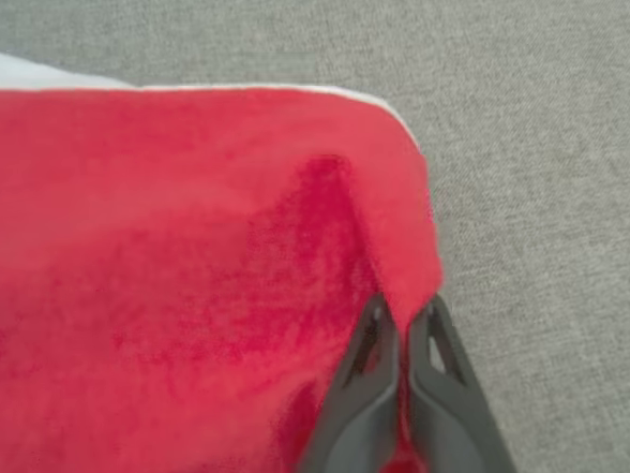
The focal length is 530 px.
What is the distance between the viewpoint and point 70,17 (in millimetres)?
192

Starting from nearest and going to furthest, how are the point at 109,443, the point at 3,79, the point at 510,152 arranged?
the point at 109,443 → the point at 510,152 → the point at 3,79

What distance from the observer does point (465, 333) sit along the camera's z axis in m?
0.13

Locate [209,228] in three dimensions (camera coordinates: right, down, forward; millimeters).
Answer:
(-23, -1, 123)

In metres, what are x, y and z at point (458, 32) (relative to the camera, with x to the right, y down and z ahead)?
(0.048, -0.068, 0.176)

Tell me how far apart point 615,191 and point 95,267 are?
14.0 cm

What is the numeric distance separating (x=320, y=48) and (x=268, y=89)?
29mm

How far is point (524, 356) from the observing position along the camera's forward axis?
124 mm

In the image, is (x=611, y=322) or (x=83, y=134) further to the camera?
(x=83, y=134)

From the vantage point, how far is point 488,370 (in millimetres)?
123

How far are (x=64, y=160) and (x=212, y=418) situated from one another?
85mm

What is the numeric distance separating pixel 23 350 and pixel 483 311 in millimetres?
113

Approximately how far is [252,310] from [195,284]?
0.01 meters

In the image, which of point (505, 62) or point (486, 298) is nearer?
point (486, 298)

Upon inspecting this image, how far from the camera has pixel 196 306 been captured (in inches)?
5.15

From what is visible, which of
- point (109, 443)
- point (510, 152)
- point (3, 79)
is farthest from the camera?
point (3, 79)

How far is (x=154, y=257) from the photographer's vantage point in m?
0.13

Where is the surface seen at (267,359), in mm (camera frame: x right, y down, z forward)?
(-11, 29, 126)

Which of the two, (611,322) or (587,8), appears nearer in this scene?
(611,322)

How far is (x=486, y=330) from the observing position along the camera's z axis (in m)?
0.13

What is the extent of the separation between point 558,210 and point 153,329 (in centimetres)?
11.1

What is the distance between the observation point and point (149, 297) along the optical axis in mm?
132

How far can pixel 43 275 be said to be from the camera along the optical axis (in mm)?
134
